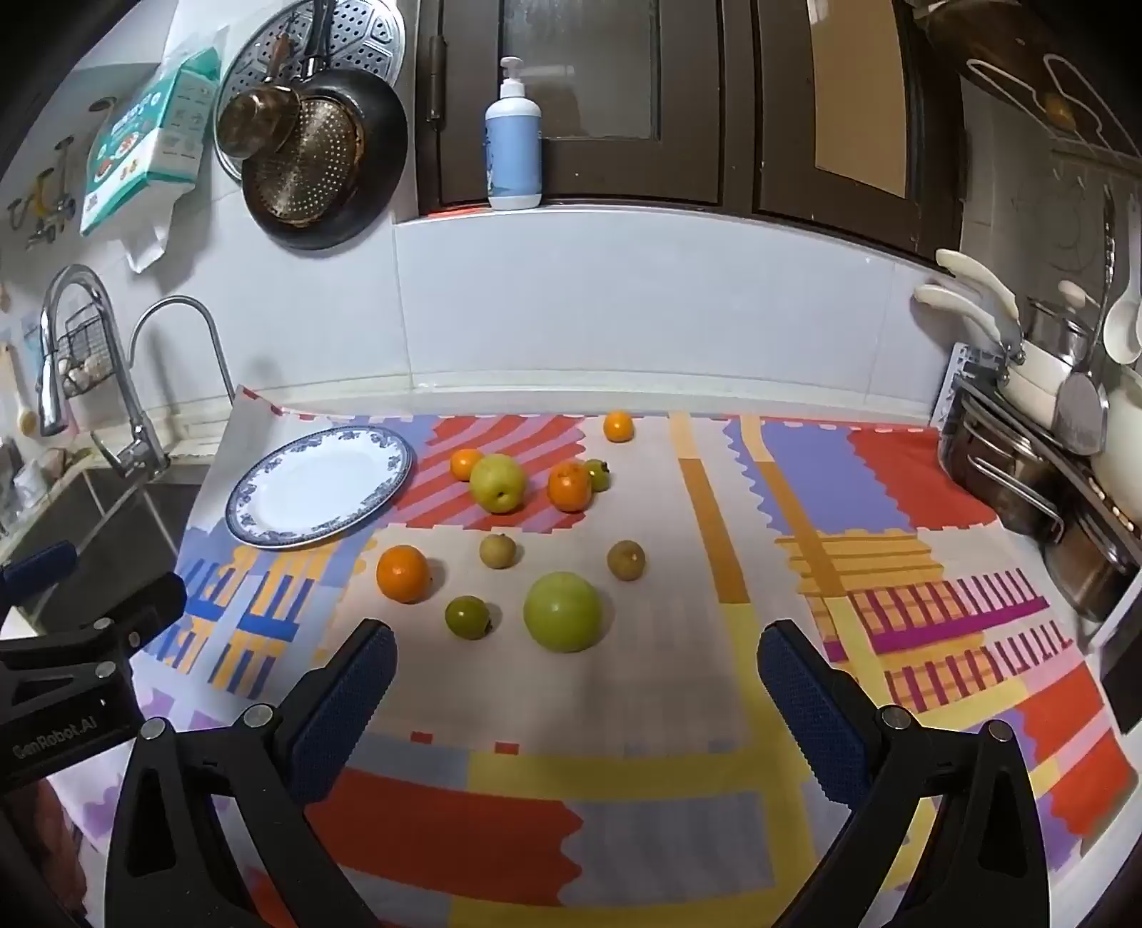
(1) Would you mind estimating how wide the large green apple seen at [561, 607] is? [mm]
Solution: 47 millimetres
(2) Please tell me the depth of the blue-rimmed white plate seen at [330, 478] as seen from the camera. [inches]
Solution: 16.5 inches
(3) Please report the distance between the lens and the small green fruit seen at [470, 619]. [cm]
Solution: 26.2 centimetres
